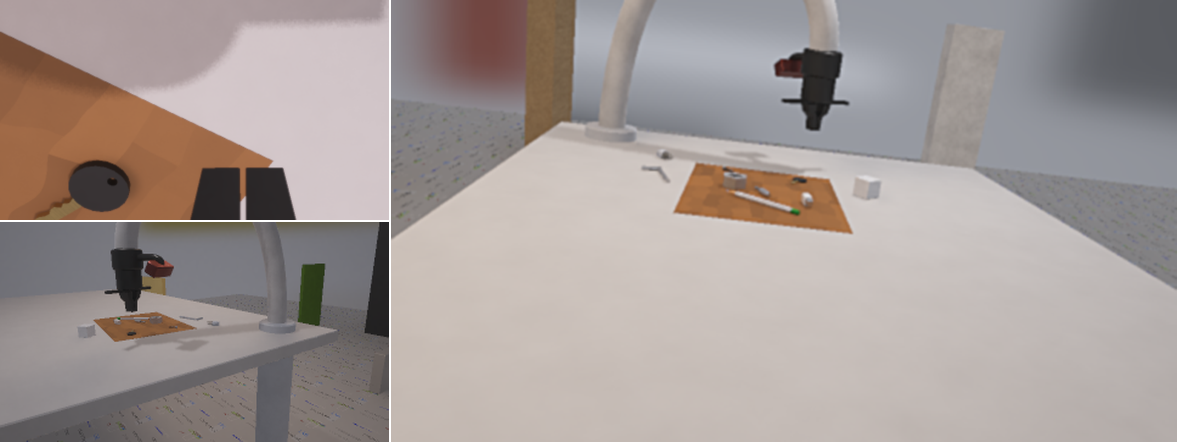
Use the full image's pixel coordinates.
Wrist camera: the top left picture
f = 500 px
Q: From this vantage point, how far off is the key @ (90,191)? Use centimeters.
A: 19.7 cm
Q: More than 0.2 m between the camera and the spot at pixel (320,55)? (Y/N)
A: N
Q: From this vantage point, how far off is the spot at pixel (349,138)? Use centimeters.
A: 18.2 cm
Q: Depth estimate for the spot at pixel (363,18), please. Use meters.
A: 0.156 m
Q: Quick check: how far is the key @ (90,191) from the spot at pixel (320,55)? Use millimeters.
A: 102 mm
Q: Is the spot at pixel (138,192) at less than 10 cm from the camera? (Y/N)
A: N
